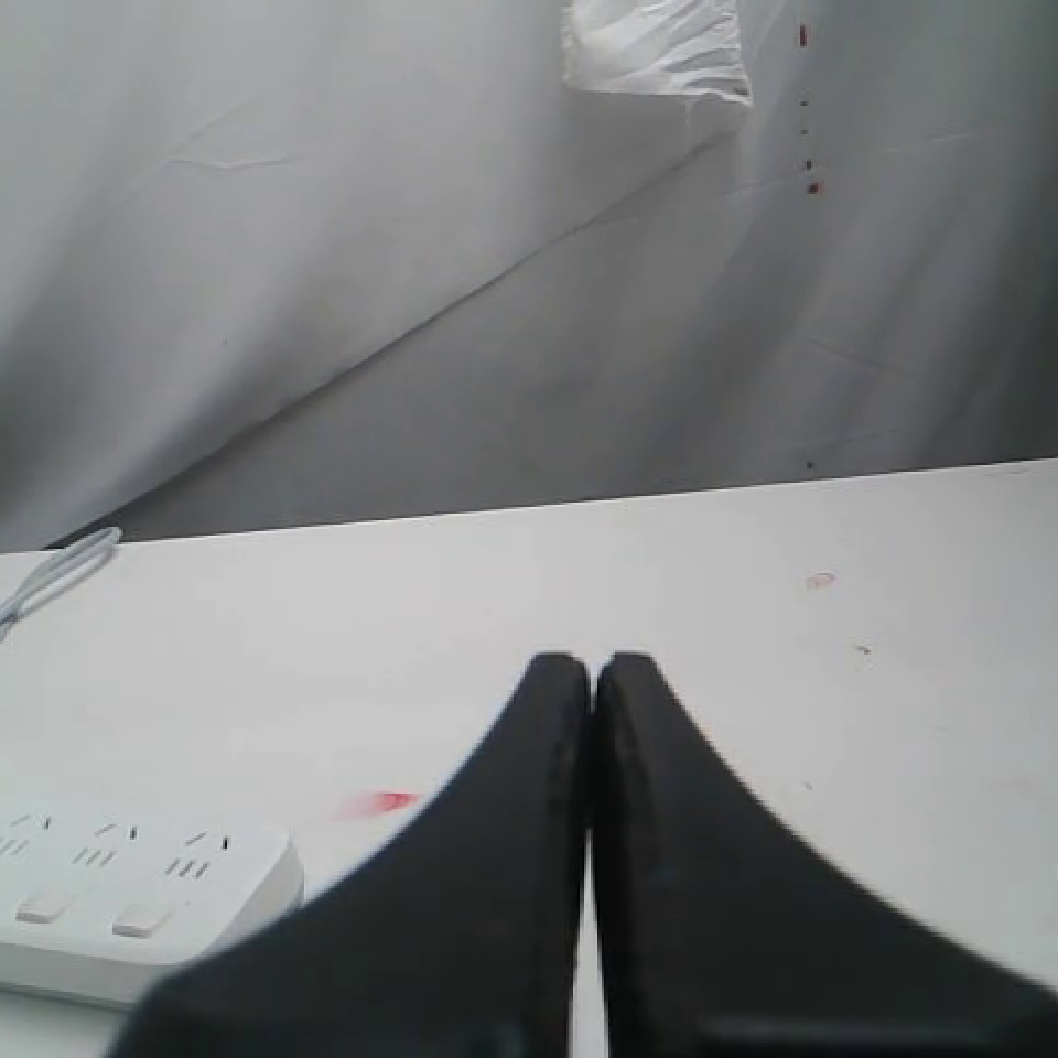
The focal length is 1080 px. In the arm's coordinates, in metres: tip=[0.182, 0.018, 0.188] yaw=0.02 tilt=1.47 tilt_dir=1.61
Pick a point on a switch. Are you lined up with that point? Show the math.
Switch: pixel (142, 920)
Spot straight below the gripper: below the picture
Offset right in the picture: about -0.177 m
Offset up in the picture: about 0.176 m
Picture right, in the arm's axes = (cos(yaw), sin(yaw)) = (cos(0.02), sin(0.02)) = (1.000, 0.020)
Picture up, in the arm's axes = (-sin(yaw), cos(yaw)) = (-0.020, 1.000)
Move = offset right * picture right + offset up * picture up = -0.177 * (1.000, 0.020) + 0.176 * (-0.020, 1.000) = (-0.181, 0.172) m
Goal = tip + move = (0.182, 0.018) + (-0.181, 0.172) = (0.001, 0.190) m
Length of the move = sqrt((-0.181)^2 + 0.172^2) = 0.250 m
Lined up (within 0.02 m)? 0.250 >= 0.02, so no
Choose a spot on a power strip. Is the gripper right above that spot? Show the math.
Power strip: pixel (73, 902)
Spot straight below the gripper: below the picture
Offset right in the picture: about -0.207 m
Offset up in the picture: about 0.189 m
Picture right, in the arm's axes = (cos(yaw), sin(yaw)) = (cos(0.02), sin(0.02)) = (1.000, 0.020)
Picture up, in the arm's axes = (-sin(yaw), cos(yaw)) = (-0.020, 1.000)
Move = offset right * picture right + offset up * picture up = -0.207 * (1.000, 0.020) + 0.189 * (-0.020, 1.000) = (-0.211, 0.185) m
Goal = tip + move = (0.182, 0.018) + (-0.211, 0.185) = (-0.029, 0.203) m
Length of the move = sqrt((-0.211)^2 + 0.185^2) = 0.281 m
Lined up (within 0.02 m)? 0.281 >= 0.02, so no
